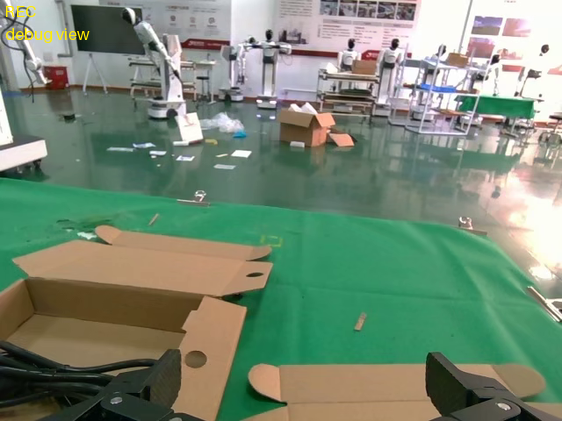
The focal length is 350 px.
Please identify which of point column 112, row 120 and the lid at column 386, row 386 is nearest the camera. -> the lid at column 386, row 386
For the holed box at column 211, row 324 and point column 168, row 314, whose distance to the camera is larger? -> point column 168, row 314
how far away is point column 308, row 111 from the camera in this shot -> 3.97 m
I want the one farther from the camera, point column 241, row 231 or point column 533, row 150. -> point column 533, row 150
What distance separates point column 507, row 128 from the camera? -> 5.22 m
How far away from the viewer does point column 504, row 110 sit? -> 4.37 m
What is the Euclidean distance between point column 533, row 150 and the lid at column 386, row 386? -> 5.11 m
